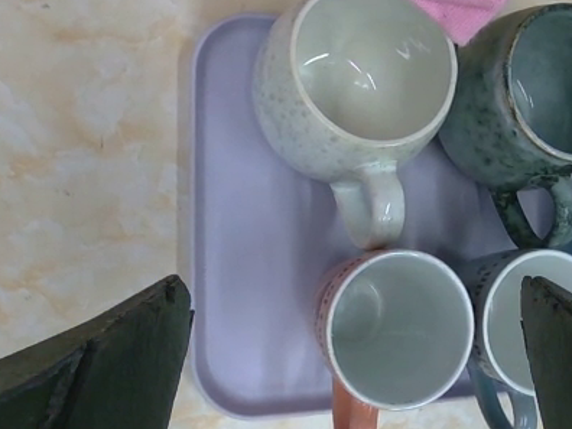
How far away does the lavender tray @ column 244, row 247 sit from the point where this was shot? The lavender tray @ column 244, row 247 sits about 12.5in away.
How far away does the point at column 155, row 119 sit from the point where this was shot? The point at column 155, row 119 sits about 12.5in away.
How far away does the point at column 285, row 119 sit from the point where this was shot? The point at column 285, row 119 sits about 10.1in away.
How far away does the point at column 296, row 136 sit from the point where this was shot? The point at column 296, row 136 sits about 10.1in away.
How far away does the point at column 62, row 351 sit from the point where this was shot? The point at column 62, row 351 sits about 3.9in away.
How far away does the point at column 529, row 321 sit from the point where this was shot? The point at column 529, row 321 sits about 5.3in away.
